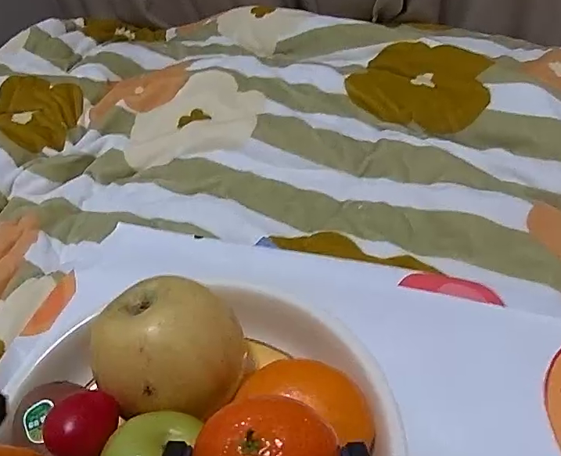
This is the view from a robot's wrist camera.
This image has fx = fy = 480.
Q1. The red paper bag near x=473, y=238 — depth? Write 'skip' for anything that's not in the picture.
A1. skip

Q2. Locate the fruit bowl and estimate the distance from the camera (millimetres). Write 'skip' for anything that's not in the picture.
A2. x=382, y=395, 184 mm

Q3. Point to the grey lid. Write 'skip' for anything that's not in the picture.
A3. skip

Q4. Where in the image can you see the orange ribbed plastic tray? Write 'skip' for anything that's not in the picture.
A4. skip

